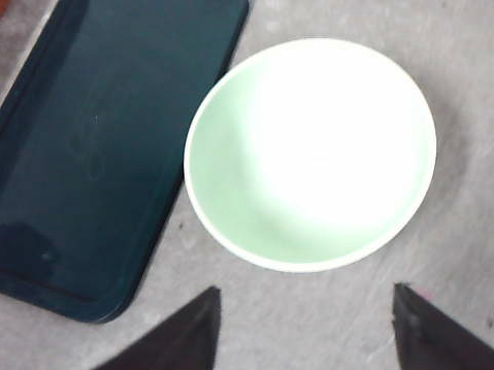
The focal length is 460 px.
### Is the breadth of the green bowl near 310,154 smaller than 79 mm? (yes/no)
no

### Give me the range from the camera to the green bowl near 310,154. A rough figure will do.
31 cm

